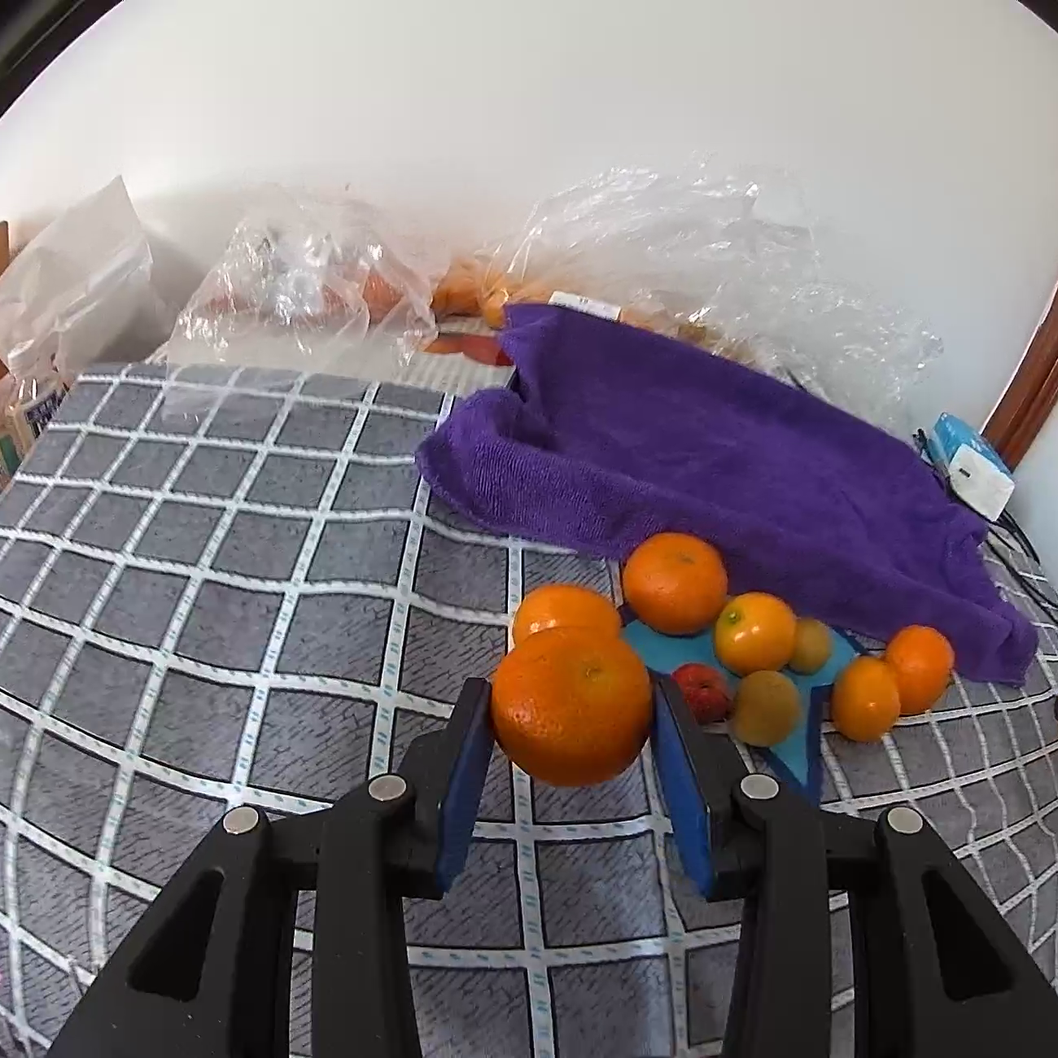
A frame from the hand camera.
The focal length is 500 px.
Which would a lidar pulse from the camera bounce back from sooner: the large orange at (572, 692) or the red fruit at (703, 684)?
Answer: The large orange
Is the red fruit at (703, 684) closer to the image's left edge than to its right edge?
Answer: No
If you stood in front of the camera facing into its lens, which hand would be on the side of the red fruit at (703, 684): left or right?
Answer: Left
